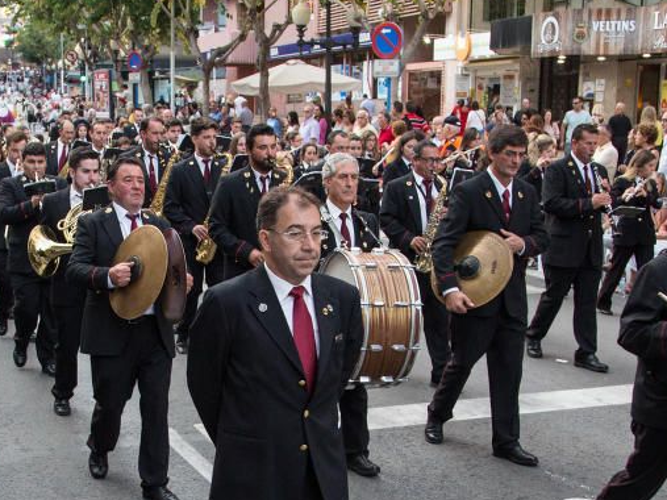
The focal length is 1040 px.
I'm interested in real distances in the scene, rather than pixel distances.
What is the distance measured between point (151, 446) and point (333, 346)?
96.3 inches

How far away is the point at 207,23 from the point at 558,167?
172 feet

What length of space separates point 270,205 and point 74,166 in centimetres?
458

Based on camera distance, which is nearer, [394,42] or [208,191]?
[208,191]

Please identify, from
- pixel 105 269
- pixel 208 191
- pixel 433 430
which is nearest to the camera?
pixel 105 269

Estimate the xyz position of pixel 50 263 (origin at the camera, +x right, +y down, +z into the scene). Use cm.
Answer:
(-206, 10, 748)

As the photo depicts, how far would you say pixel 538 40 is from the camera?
1092 inches

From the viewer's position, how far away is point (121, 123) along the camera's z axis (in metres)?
21.6

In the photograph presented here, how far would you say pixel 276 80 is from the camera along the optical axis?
93.5 feet

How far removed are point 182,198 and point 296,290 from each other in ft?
18.3

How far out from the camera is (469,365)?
6866mm

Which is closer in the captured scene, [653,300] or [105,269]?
[653,300]

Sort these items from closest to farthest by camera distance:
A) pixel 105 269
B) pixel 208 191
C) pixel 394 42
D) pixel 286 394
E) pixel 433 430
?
pixel 286 394, pixel 105 269, pixel 433 430, pixel 208 191, pixel 394 42

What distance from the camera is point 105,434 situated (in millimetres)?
6262

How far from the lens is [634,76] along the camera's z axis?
1086 inches

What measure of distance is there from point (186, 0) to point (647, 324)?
3042cm

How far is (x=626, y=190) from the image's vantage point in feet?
33.9

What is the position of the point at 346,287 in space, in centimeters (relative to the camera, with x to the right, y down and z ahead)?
(5, 14, 401)

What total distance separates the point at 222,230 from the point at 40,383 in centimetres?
218

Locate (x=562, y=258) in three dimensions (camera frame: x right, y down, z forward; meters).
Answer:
(2.00, 0.07, 9.28)

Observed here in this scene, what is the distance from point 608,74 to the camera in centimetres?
2802

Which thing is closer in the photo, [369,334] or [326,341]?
[326,341]

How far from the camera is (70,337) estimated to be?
7421 mm
